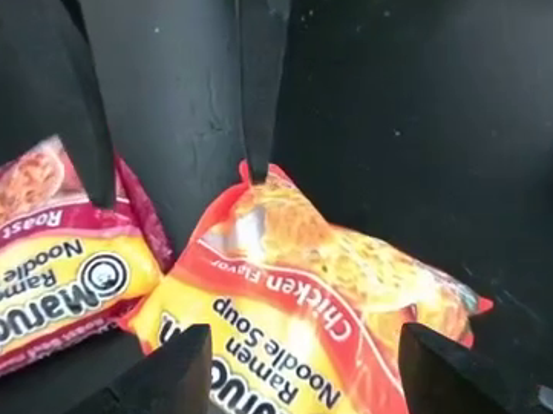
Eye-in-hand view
Q1. Suppose I flip the picture like a mirror. Where does the red roast-beef packet located at (13, 284) land relative to the orange chicken packet located at (310, 338): right or left?
A1. right

Q2. Excluding the object nearer the left edge of the view, which one remains, the orange chicken packet located at (310, 338) or the red roast-beef packet located at (13, 284)?
A2. the orange chicken packet

